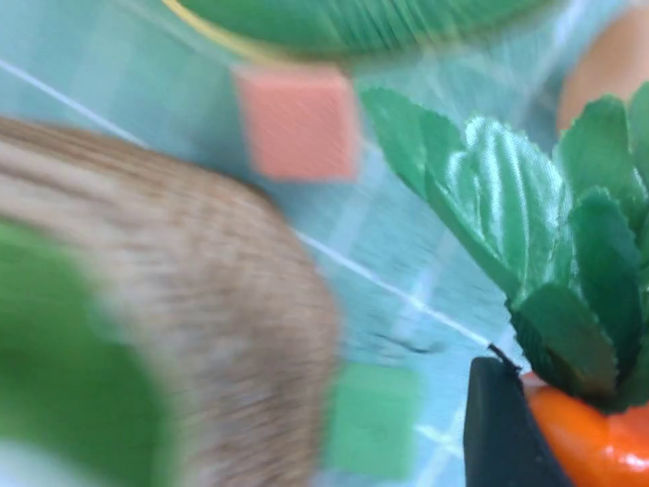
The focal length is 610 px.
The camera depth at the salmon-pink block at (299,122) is 20.7 centimeters.
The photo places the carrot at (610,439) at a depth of 8.7 centimeters.
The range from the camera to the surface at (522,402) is 9.2 centimeters.
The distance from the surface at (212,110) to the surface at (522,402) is 19.4 centimeters.
